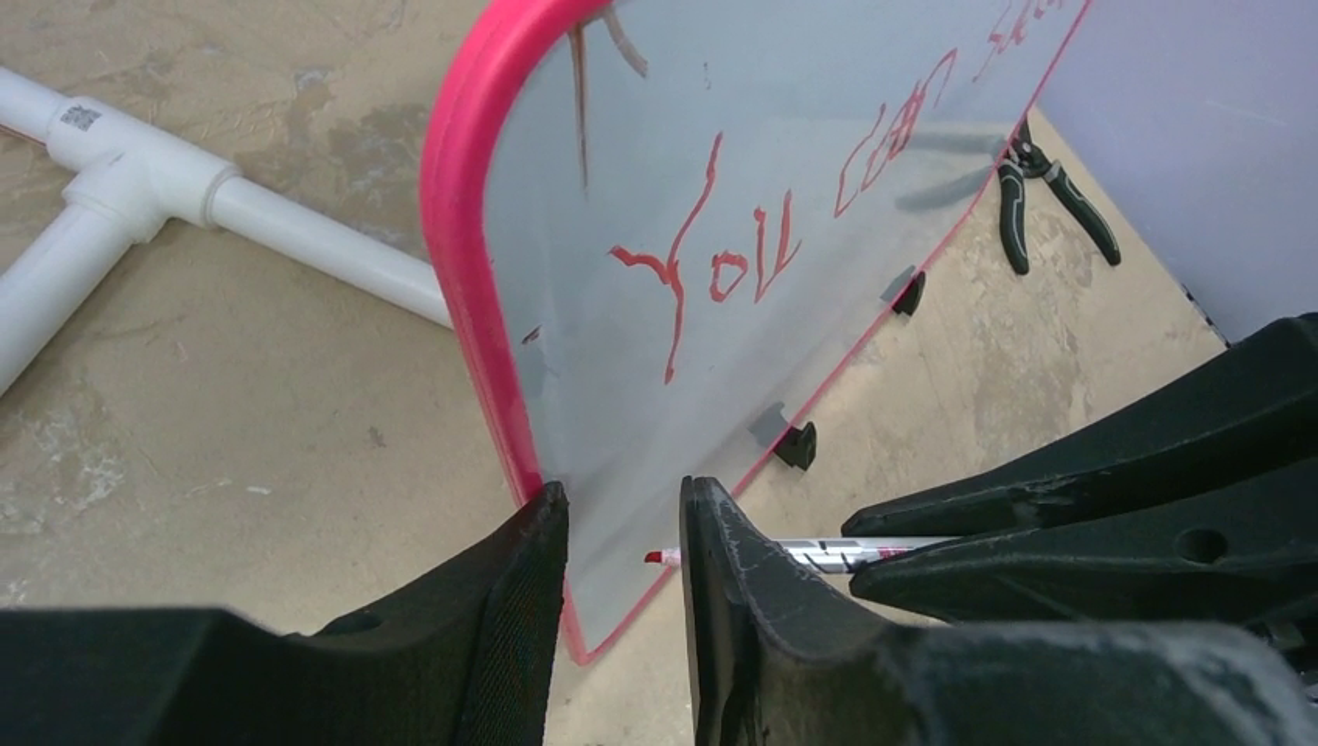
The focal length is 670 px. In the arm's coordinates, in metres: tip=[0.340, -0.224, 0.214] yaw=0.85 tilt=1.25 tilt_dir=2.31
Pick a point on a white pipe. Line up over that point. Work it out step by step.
White pipe: at (317, 241)
Where the gripper would land: (599, 512)
Gap right in the image: about -0.108 m
Gap up in the image: about 0.144 m
Image right, in the arm's axes = (cos(yaw), sin(yaw)) = (cos(0.85), sin(0.85)) = (0.660, 0.751)
Image up, in the arm's axes = (-sin(yaw), cos(yaw)) = (-0.751, 0.660)
Move = gap right * image right + gap up * image up = -0.108 * (0.660, 0.751) + 0.144 * (-0.751, 0.660) = (-0.179, 0.014) m
Target = tip + move = (0.340, -0.224) + (-0.179, 0.014) = (0.161, -0.210) m
Length of the move = sqrt((-0.179)^2 + 0.014^2) = 0.180 m
Lined up before moving (within 0.02 m)? 0.180 >= 0.02, so no
